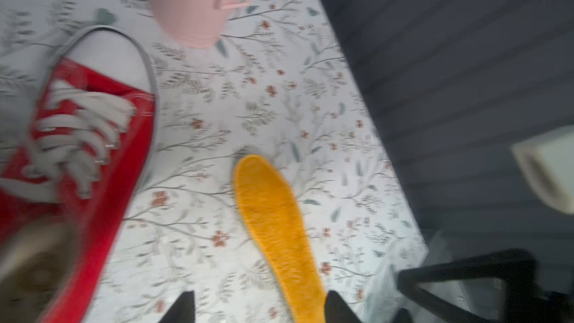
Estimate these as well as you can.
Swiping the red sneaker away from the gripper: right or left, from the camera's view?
left

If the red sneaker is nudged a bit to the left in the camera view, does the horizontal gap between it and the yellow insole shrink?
no

